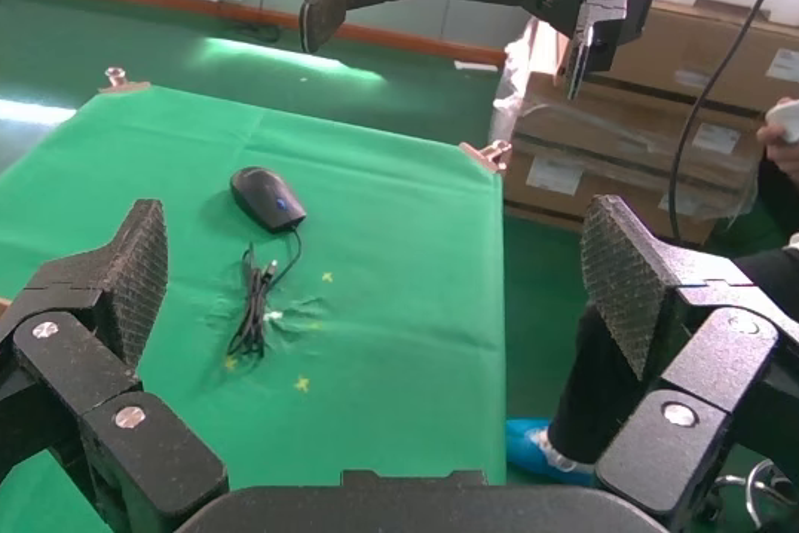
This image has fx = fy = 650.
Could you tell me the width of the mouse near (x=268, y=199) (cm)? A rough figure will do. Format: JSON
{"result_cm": 6}

